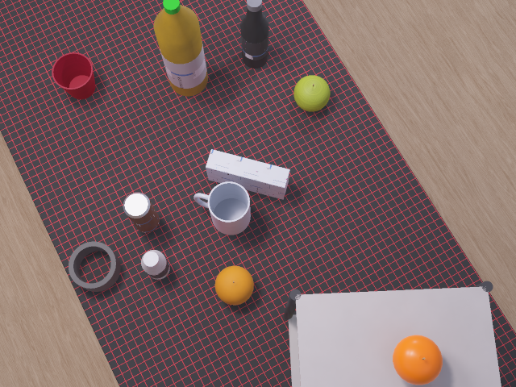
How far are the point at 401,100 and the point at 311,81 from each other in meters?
1.010

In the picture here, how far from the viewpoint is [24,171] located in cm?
146.6

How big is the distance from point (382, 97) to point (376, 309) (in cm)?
142.8

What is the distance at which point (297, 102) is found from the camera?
146.5 centimetres

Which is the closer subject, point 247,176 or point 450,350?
point 450,350

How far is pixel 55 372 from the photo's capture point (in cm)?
211.7

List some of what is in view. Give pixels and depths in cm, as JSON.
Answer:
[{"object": "bottle", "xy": [156, 264], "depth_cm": 130.8}]

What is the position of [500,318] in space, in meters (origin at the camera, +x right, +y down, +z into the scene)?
(0.495, 0.256, 1.373)

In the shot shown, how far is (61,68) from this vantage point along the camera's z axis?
1.474 m

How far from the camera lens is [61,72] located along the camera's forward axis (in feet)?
4.852

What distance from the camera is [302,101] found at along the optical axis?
1.451m

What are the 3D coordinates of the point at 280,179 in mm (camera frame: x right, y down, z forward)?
(45, -29, 1366)

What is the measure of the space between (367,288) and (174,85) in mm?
604

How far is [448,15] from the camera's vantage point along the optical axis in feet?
8.096

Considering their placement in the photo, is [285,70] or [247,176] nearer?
[247,176]

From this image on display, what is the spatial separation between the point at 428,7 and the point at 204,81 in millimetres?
1311

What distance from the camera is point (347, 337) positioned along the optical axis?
1062 mm

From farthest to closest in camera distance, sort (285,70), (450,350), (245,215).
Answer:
1. (285,70)
2. (245,215)
3. (450,350)
